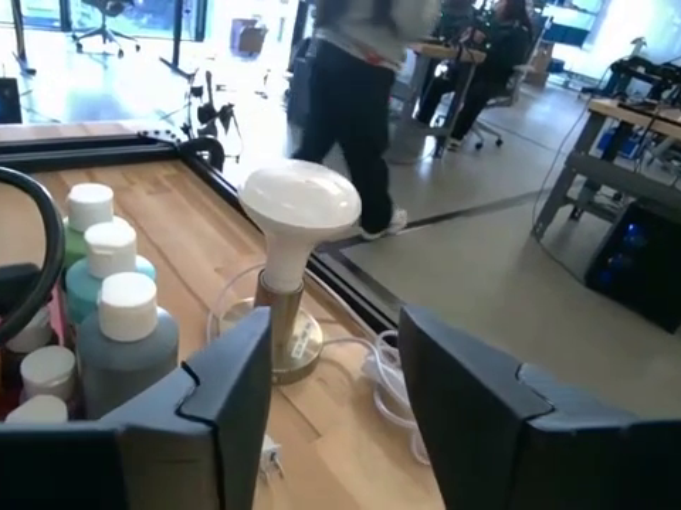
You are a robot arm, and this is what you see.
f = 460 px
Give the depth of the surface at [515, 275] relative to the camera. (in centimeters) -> 251.2 cm
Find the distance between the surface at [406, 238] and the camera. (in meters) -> 2.578 m
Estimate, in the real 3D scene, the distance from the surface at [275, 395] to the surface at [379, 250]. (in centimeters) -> 203.9 cm
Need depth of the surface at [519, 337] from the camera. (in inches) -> 80.8 in
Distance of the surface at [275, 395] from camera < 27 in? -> yes
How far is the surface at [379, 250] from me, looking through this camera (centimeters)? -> 240.5 cm
